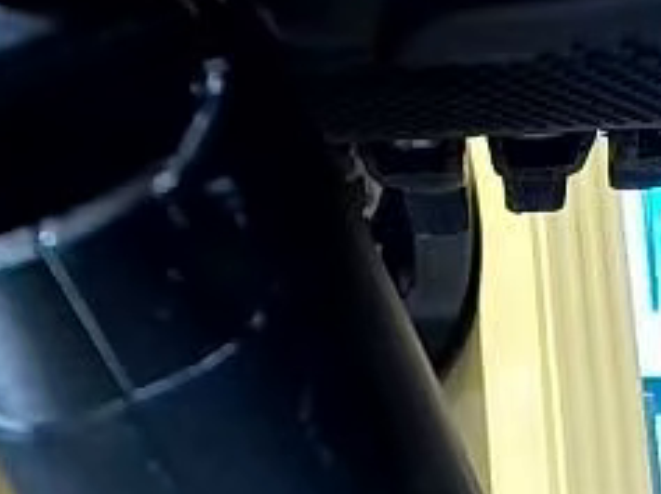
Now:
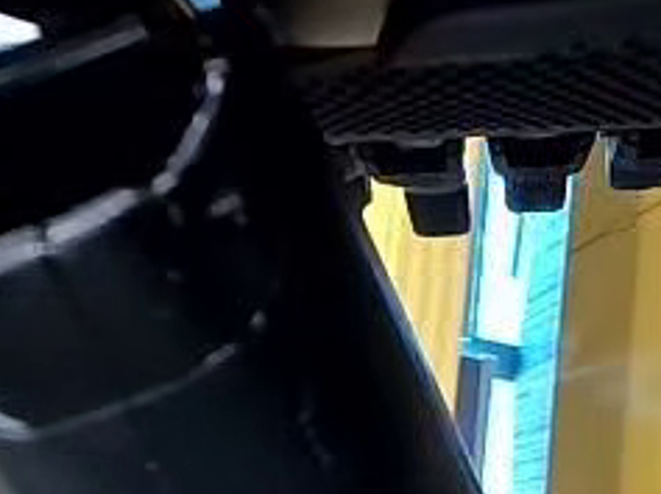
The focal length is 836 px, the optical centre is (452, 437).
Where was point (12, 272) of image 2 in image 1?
on the gripper
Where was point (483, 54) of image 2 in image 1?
on the gripper
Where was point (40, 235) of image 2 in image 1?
on the gripper
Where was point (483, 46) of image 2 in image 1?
on the gripper
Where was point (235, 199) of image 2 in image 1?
on the gripper
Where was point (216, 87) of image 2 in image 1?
on the gripper
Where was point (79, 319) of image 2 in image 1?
on the gripper
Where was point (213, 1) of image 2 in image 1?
on the gripper
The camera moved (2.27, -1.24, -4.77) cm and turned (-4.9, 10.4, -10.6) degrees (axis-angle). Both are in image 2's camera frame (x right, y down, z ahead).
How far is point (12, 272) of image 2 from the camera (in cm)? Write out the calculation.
Same point in image 1: it moves with the camera, so can't triangulate
Estimated depth ≈ 5.3 cm
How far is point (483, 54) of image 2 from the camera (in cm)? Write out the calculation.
Same point in image 1: it moves with the camera, so can't triangulate
Estimated depth ≈ 6.5 cm
